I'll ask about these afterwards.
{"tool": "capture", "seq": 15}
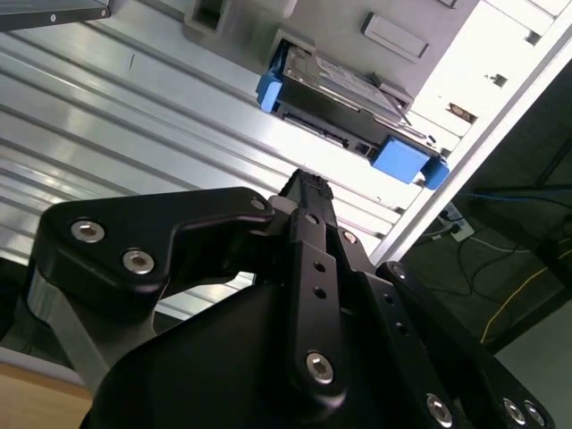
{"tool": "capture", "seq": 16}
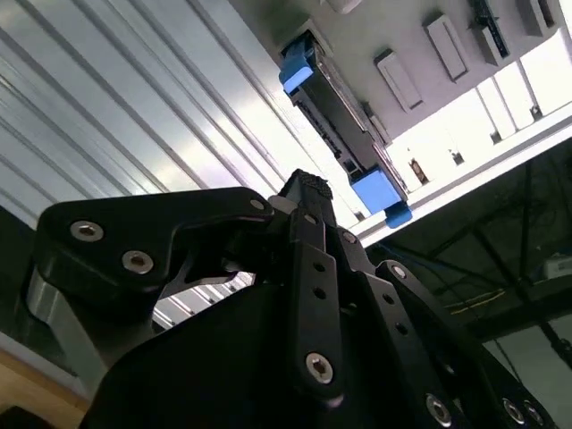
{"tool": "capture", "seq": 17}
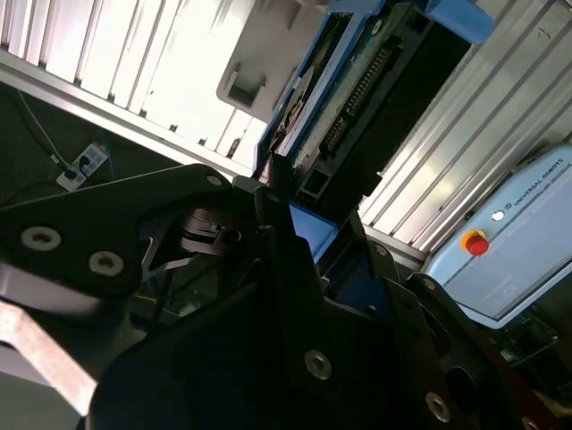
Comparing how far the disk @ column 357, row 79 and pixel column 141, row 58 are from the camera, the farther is pixel column 141, row 58.
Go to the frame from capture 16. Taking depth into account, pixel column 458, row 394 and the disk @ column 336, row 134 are 14 cm apart.
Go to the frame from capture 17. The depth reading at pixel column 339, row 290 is 13 cm.
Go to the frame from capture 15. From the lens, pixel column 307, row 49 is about 28 cm away.
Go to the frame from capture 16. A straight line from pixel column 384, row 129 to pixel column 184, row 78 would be 19 cm long.
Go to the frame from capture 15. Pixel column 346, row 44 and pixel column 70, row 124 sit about 29 cm from each other.
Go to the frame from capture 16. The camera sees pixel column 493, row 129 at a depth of 35 cm.
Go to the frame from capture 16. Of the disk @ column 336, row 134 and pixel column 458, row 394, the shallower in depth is pixel column 458, row 394.
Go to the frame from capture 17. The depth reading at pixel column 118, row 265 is 7 cm.
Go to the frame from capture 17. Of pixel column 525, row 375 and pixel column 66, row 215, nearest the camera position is pixel column 66, row 215.
